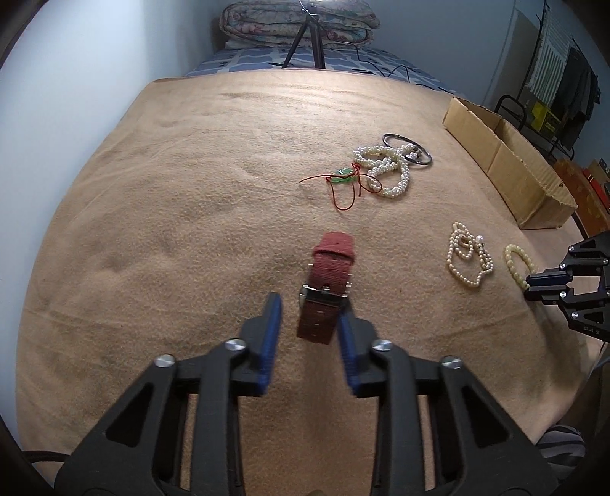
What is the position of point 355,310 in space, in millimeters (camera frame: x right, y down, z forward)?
(33, 46, 149)

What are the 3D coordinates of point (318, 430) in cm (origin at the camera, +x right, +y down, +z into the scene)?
(0.8, 10.9, 10.4)

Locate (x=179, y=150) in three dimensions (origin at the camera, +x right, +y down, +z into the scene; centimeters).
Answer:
(-14.9, -10.7, 23.6)

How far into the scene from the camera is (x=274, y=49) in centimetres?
74.3

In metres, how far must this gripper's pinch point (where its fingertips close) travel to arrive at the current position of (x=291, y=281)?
0.030

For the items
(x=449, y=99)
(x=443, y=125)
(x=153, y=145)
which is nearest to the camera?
(x=153, y=145)

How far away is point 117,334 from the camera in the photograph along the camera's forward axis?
0.392 feet

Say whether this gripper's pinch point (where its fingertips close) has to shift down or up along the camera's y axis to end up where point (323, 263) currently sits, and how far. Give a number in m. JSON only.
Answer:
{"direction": "up", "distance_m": 0.024}

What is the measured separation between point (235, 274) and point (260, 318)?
2.61 inches

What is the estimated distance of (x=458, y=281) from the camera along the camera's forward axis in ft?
0.539

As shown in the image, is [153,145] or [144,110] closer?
[153,145]

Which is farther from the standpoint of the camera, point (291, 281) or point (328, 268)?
point (291, 281)

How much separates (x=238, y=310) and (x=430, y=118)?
1.477 feet

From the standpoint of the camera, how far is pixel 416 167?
0.247 metres

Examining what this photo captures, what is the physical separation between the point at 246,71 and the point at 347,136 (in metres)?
0.370

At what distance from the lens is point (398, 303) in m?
0.153

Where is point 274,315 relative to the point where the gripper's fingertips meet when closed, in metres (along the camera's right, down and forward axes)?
(-0.013, -0.002, -0.029)

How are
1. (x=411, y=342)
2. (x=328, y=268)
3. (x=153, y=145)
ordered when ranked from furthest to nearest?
(x=153, y=145)
(x=411, y=342)
(x=328, y=268)

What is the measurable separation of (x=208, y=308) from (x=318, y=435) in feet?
0.350

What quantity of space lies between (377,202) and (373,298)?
0.093m

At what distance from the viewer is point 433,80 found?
0.717 meters

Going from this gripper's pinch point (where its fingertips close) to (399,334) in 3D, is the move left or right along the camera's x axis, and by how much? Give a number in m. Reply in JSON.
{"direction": "right", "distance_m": 0.063}

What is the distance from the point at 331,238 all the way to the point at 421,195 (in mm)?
147

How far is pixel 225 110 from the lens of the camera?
0.987ft

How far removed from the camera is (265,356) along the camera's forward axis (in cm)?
7.5

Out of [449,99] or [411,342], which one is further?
[449,99]

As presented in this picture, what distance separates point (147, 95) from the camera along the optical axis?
0.343 metres
